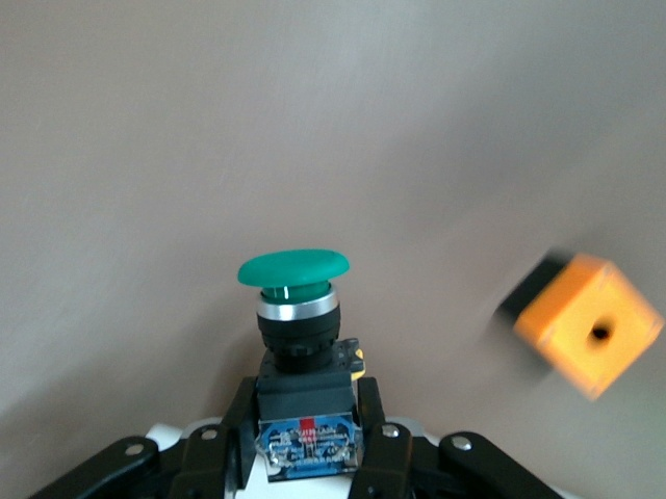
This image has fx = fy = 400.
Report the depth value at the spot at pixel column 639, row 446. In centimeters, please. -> 40.8
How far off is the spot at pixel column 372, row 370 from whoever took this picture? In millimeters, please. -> 351
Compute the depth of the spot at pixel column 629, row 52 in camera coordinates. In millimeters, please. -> 325
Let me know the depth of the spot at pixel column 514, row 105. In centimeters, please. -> 32.2
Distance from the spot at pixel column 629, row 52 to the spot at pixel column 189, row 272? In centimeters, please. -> 39.5
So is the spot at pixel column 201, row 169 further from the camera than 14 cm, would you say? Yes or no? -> Yes.
